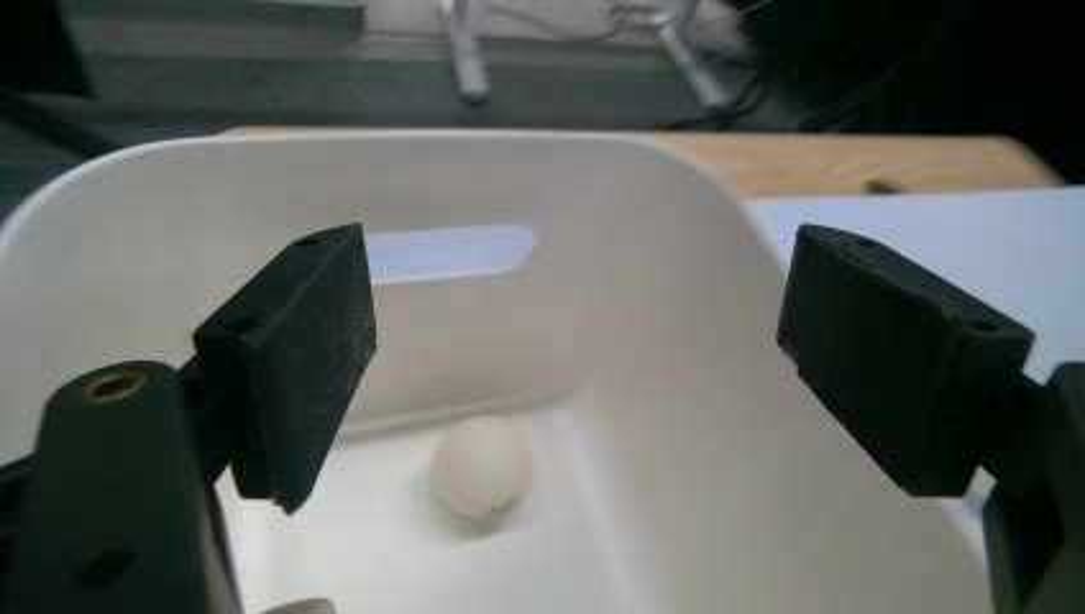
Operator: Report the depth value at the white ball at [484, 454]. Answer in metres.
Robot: 0.249 m.
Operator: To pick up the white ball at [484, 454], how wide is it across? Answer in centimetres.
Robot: 4.3 cm.
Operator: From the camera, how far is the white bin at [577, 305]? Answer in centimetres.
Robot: 23.1 cm.
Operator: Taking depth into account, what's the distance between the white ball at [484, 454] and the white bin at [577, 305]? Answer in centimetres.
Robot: 8.0 cm.
